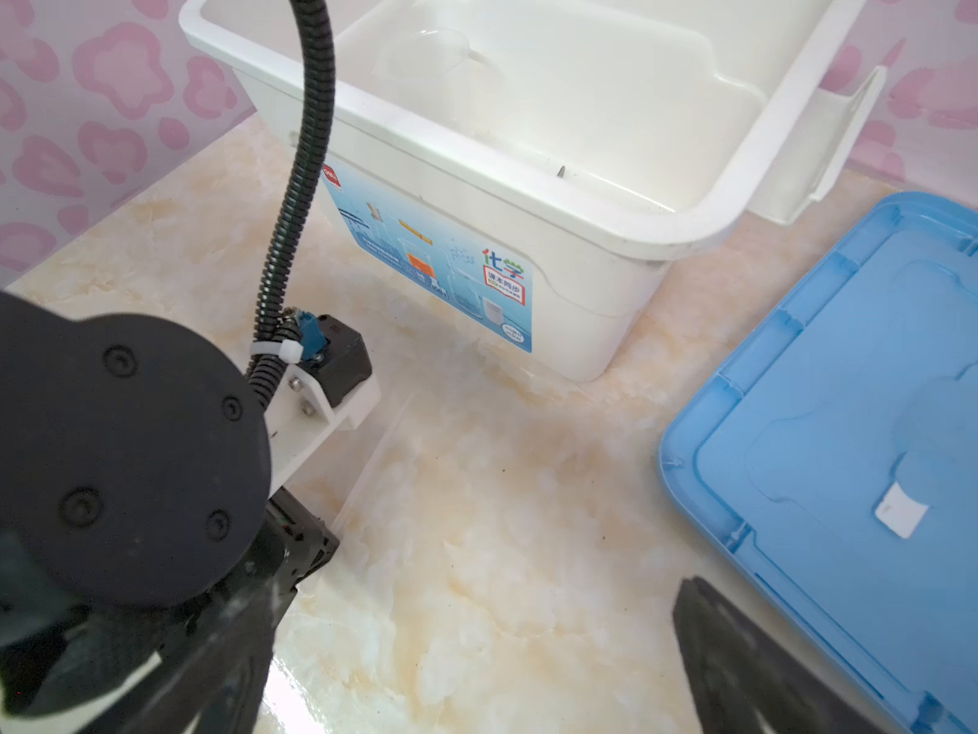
Query: If the gripper swept sideways toward the white handle, which of its sides, right or left, would the gripper reach last, as seen from the camera?
Result: right
Query: A vertical line starts at the photo's centre and slides sideways. To reach a side edge without ever crossing the white handle, which way should it slide, left or right?
Result: left
